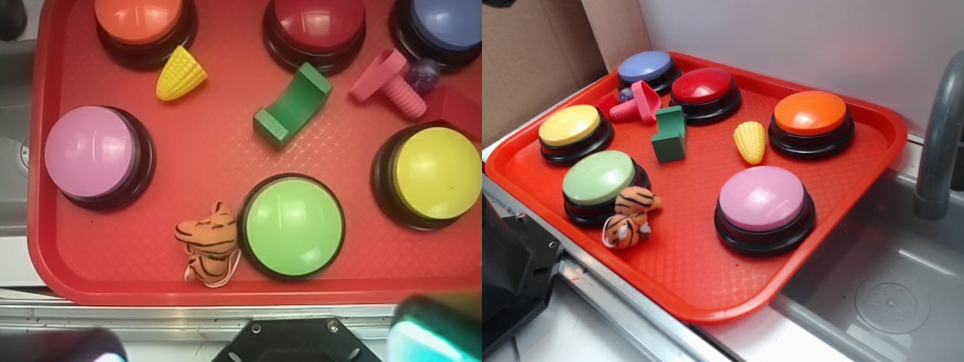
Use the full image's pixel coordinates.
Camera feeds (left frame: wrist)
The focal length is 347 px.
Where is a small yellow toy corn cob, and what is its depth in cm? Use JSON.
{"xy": [180, 75], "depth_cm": 26.3}
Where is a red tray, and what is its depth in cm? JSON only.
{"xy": [135, 269], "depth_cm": 27.8}
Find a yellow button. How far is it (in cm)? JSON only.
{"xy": [436, 173], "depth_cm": 25.6}
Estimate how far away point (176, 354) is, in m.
0.276
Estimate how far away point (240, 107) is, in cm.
28.7
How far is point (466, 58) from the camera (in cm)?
27.6
